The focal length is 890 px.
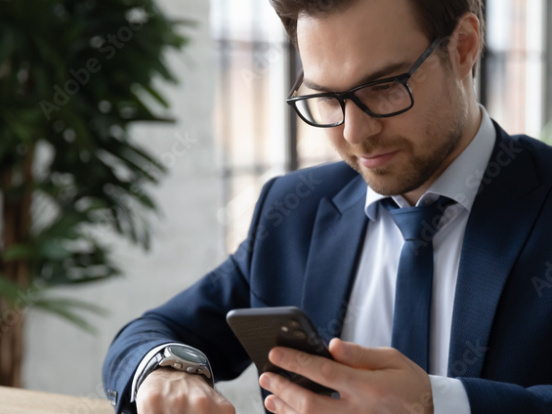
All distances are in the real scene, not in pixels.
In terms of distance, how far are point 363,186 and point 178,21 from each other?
3.66 feet

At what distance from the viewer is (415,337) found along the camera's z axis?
4.42 feet

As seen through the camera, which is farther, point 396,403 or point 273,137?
point 273,137

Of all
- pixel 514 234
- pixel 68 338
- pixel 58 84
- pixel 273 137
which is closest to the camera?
pixel 514 234

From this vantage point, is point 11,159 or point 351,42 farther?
point 11,159

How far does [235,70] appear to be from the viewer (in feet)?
12.6

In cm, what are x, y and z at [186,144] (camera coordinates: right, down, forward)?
(-34, -23, 341)

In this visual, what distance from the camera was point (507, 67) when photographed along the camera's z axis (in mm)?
5628

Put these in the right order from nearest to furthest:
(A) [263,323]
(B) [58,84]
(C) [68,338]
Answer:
(A) [263,323] → (B) [58,84] → (C) [68,338]

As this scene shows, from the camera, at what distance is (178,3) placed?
334 cm

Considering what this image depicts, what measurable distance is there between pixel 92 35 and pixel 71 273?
2.21ft

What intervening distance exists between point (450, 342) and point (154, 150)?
7.08ft

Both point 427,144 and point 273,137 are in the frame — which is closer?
point 427,144

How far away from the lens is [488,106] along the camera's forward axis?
5475mm

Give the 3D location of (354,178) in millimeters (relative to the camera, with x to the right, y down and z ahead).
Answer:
(142, -52, 1602)

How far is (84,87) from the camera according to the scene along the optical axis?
2.29 m

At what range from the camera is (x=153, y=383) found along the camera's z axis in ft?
3.93

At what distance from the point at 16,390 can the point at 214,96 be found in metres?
2.16

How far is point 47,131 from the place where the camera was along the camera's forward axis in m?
2.24

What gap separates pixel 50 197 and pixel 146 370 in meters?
1.33

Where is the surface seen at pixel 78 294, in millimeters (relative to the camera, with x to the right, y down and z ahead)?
(-664, 296, 3058)

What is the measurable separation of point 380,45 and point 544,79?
489 centimetres

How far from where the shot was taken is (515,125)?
225 inches
